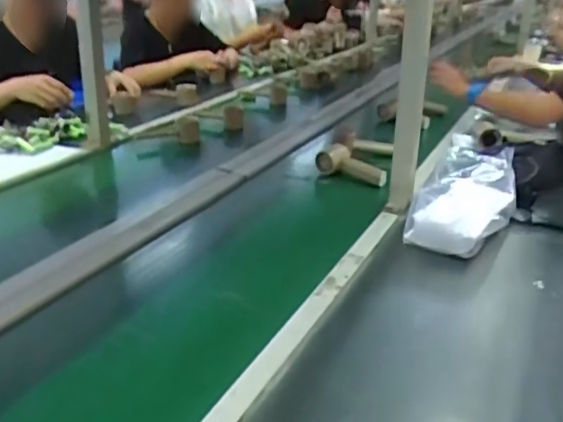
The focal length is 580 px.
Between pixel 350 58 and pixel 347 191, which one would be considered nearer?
pixel 347 191

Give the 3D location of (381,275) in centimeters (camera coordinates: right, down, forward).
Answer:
(14.8, 9.6, 85.9)

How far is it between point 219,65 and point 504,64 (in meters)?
0.81

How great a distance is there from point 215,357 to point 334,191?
457 mm

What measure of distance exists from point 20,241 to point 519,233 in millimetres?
1026

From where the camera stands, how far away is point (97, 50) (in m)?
1.21

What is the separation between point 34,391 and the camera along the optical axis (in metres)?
0.80

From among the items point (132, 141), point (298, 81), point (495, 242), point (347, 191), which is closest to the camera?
point (495, 242)

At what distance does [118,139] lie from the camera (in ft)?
4.39

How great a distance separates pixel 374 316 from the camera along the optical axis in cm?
79.5

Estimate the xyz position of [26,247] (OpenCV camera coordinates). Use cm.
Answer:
(-56.9, 8.1, 129.2)

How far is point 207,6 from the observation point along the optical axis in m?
1.89

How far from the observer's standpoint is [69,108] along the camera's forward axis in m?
1.31

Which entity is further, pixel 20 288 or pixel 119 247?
pixel 119 247

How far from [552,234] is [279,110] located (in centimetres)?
81.7

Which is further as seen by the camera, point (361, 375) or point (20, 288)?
point (20, 288)

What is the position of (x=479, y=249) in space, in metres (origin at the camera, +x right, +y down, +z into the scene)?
(0.312, 0.061, 0.915)

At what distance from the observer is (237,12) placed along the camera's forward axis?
202.3cm

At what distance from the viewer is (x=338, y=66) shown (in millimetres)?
1939

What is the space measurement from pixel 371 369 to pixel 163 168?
2.696 ft

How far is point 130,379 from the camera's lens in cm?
82.4

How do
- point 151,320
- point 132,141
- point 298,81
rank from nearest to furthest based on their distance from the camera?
point 151,320 < point 132,141 < point 298,81

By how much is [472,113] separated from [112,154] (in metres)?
0.93
